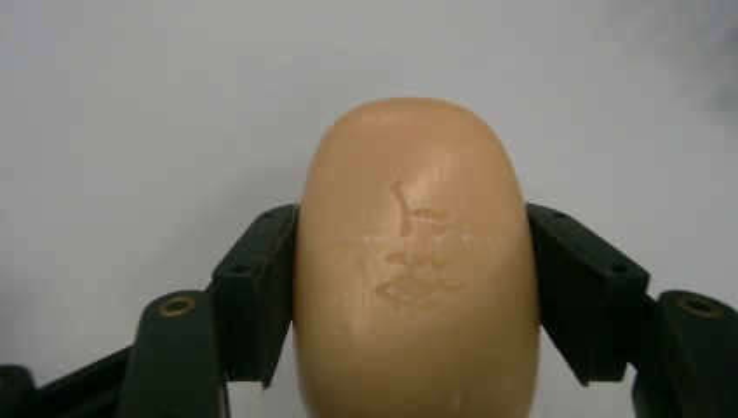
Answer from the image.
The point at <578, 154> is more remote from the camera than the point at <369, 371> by 134 mm.
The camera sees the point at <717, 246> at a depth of 182 mm.
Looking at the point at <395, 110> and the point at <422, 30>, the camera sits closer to the point at <395, 110>.
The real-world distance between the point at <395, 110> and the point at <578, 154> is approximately 158 mm.
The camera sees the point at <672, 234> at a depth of 185 mm.
